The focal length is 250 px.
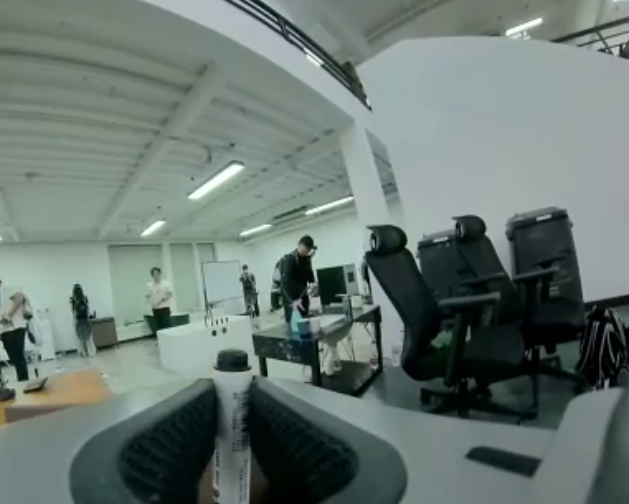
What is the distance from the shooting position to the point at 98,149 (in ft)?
5.904

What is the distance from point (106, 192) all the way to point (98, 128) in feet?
4.675

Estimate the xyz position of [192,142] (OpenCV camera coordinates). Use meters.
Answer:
(-1.278, -1.240, 2.397)

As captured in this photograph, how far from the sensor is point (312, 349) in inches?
56.21

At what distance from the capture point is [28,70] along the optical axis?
70.7cm

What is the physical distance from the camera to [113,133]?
1.717 metres

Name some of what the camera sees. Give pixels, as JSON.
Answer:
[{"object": "black cap", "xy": [231, 361]}]

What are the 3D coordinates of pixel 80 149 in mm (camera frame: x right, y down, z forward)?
(-2221, -1087, 1648)

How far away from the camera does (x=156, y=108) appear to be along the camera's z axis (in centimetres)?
173.0

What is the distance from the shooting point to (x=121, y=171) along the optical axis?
233.6 cm

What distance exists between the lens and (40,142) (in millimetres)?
1261

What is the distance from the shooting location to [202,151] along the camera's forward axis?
262.0cm
